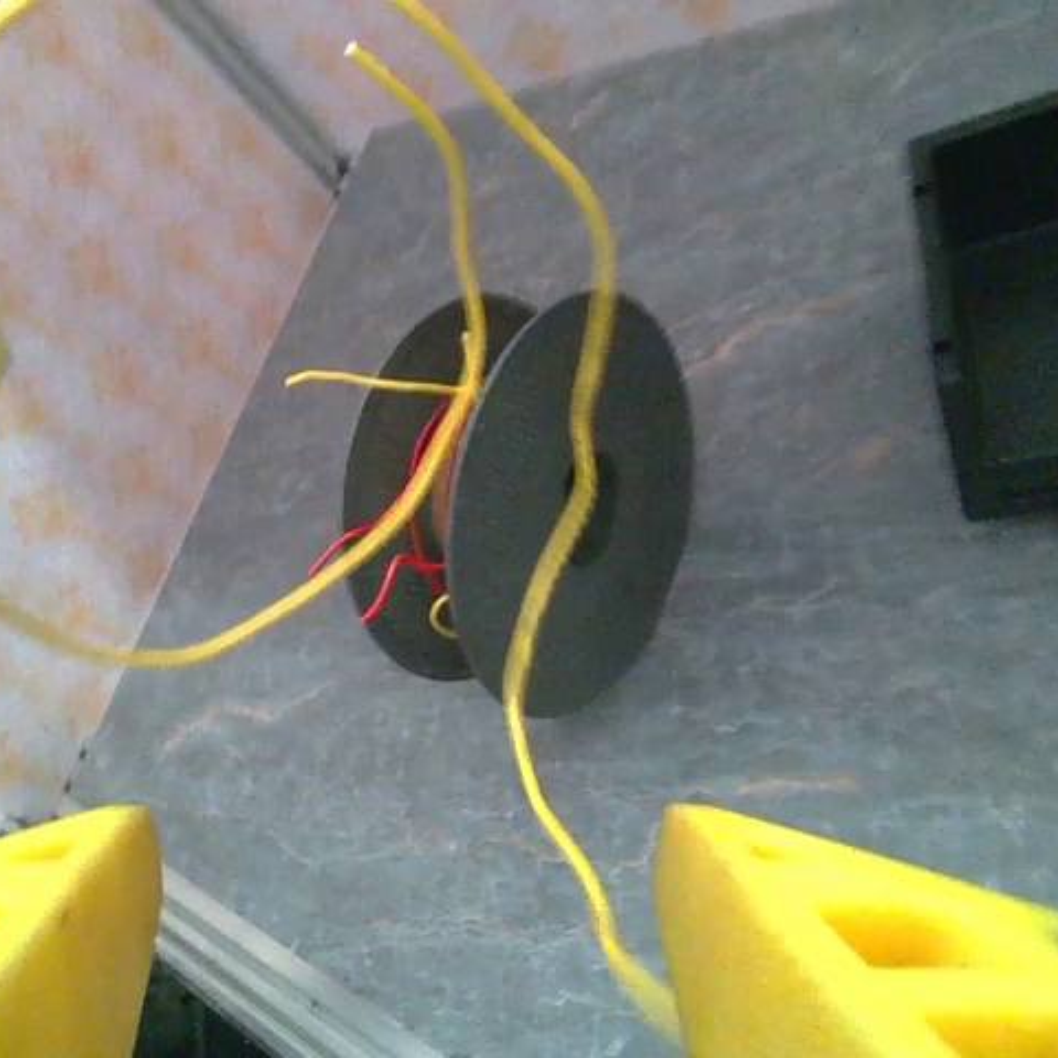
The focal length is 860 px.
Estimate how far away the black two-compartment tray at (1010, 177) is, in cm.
39.3
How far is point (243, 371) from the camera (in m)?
0.899
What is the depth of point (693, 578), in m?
0.467
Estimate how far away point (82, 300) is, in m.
0.763
